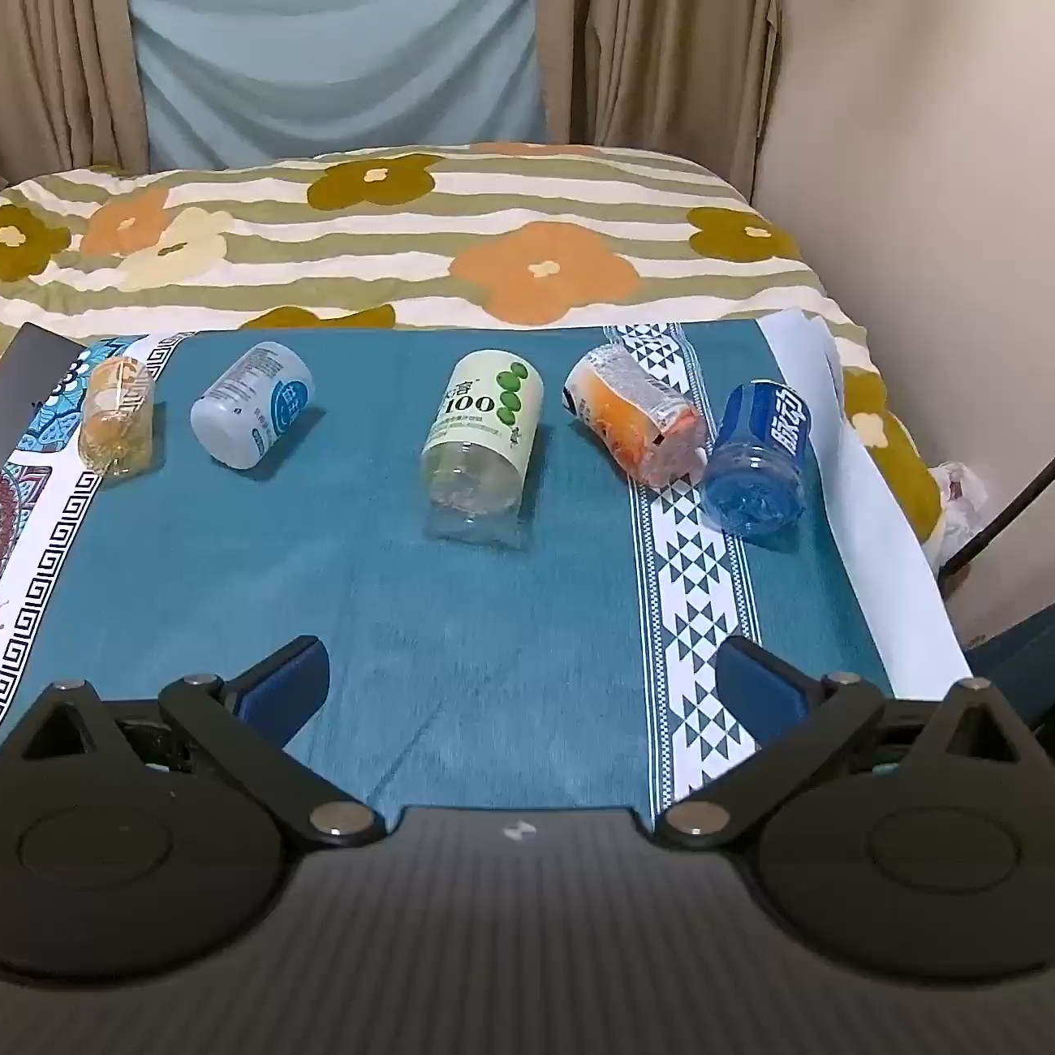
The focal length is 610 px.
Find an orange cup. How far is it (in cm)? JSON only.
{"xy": [633, 416], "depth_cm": 35.1}
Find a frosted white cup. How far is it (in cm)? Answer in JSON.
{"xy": [251, 404], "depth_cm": 35.3}
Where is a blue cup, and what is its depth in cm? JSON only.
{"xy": [759, 459], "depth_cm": 32.0}
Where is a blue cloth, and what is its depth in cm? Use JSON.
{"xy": [315, 569], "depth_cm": 34.3}
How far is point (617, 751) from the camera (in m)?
0.278
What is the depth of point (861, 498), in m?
0.301
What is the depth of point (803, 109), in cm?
89.9
